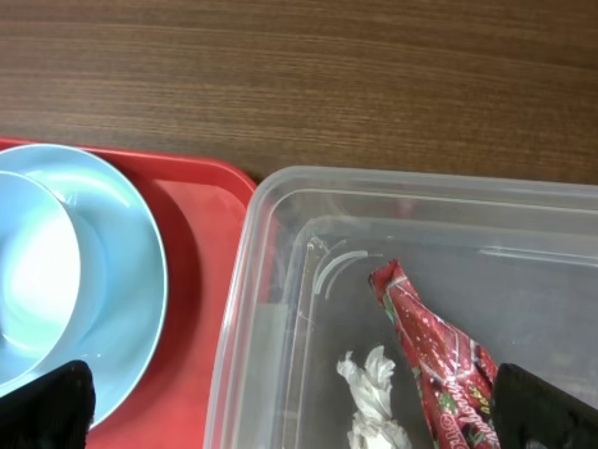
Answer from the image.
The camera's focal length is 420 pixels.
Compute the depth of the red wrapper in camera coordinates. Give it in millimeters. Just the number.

213

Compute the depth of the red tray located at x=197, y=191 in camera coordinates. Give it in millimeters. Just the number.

266

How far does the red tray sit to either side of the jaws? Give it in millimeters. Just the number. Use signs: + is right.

-61

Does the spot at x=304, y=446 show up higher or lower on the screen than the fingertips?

lower

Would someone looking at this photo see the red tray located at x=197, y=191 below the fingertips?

no

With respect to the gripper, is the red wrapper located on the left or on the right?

right

